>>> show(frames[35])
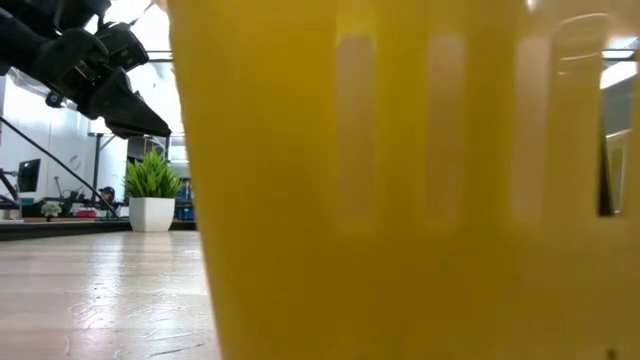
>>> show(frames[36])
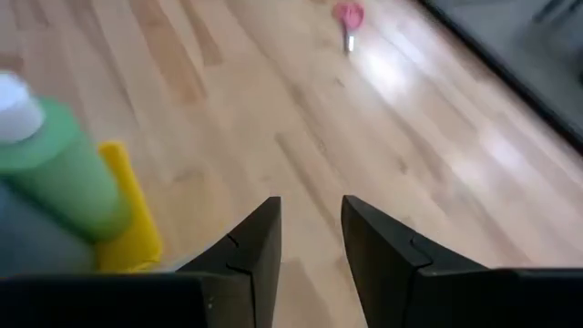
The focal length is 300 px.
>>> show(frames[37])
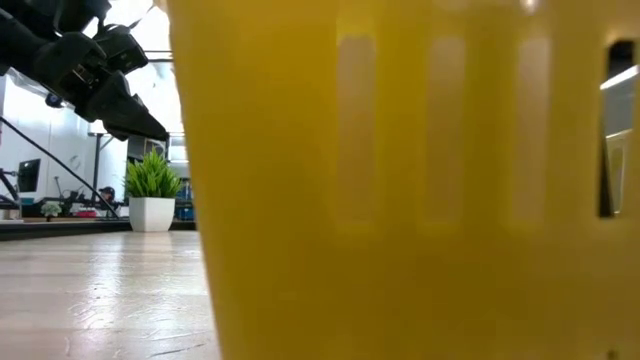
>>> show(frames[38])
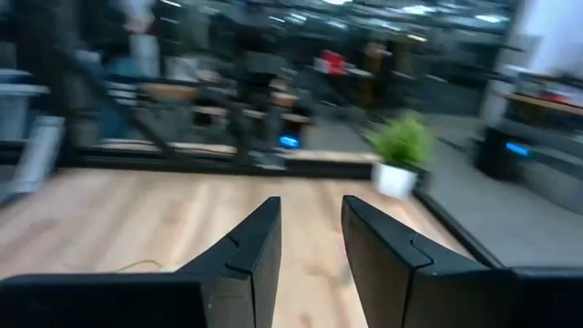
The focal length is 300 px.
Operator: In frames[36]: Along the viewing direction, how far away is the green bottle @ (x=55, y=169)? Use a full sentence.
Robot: The distance between the camera and the green bottle @ (x=55, y=169) comes out to 156 mm.
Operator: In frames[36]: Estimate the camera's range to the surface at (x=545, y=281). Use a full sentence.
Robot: The distance between the lens and the surface at (x=545, y=281) is 35 mm.
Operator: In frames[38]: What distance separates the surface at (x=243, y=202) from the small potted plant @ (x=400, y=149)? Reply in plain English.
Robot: Straight-line distance, the surface at (x=243, y=202) to the small potted plant @ (x=400, y=149): 322 mm.
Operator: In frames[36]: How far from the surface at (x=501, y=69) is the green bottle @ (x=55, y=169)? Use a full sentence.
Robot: The vector from the green bottle @ (x=55, y=169) to the surface at (x=501, y=69) has a length of 681 mm.
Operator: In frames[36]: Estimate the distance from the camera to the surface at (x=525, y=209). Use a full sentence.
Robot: The surface at (x=525, y=209) lies at roughly 408 mm from the camera.
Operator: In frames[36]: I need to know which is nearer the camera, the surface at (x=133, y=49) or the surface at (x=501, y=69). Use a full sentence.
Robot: When the surface at (x=133, y=49) and the surface at (x=501, y=69) are compared by distance to the camera, the closer is the surface at (x=133, y=49).
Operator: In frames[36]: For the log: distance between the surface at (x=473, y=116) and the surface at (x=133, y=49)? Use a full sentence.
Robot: From the surface at (x=473, y=116) to the surface at (x=133, y=49) it is 515 mm.
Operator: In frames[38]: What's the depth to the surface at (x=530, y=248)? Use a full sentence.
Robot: The camera is separated from the surface at (x=530, y=248) by 1960 mm.
